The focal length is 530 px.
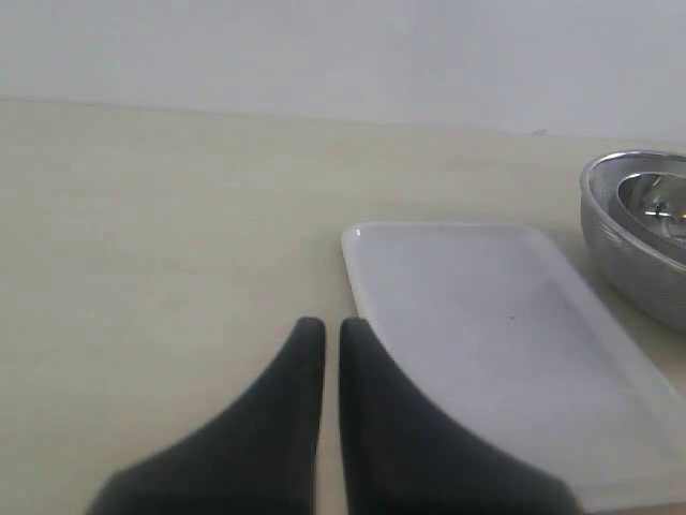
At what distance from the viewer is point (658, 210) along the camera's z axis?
1.519 ft

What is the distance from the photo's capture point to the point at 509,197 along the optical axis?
532 millimetres

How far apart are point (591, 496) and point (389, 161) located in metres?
0.38

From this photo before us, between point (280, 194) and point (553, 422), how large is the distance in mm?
292

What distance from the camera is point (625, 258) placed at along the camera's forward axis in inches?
14.19

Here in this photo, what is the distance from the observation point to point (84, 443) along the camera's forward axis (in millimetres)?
263

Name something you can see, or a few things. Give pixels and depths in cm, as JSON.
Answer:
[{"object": "steel bowl", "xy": [631, 243], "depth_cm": 34.4}, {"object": "white tray", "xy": [482, 322], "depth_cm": 36.8}]

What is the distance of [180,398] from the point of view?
0.953 ft

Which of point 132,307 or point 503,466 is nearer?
point 503,466

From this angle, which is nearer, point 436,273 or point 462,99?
point 436,273

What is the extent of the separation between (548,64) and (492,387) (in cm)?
45.7

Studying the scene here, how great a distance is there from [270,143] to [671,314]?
0.40 meters

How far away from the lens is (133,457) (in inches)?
10.21

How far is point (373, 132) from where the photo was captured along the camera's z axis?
636mm

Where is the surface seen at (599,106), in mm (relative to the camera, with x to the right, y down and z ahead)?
(327, -160, 674)

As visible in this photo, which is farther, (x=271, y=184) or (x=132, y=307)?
(x=271, y=184)

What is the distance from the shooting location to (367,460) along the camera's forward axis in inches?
2.48

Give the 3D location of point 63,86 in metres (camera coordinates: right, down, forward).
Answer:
(-0.310, -0.164, 0.597)
